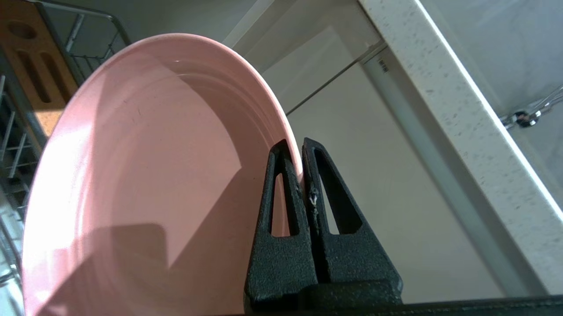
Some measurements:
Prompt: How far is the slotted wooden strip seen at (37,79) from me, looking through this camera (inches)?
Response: The camera is 11.1 in from the slotted wooden strip seen at (37,79).

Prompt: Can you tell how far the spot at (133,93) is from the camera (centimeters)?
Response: That's 19.2 cm.

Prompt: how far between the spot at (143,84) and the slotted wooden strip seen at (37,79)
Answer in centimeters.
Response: roughly 18.0 cm

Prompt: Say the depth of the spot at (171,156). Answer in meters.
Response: 0.195 m or so.

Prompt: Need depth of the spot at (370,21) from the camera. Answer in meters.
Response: Depth: 0.261 m.

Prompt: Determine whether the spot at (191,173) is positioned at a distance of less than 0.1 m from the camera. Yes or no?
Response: No.

